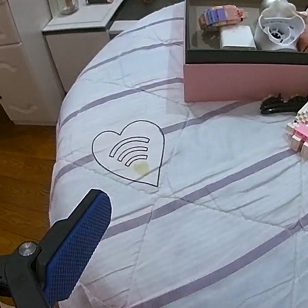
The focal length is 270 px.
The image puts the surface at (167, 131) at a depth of 23.3 cm.
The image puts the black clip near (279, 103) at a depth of 23.1 cm.
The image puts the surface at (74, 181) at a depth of 21.7 cm.
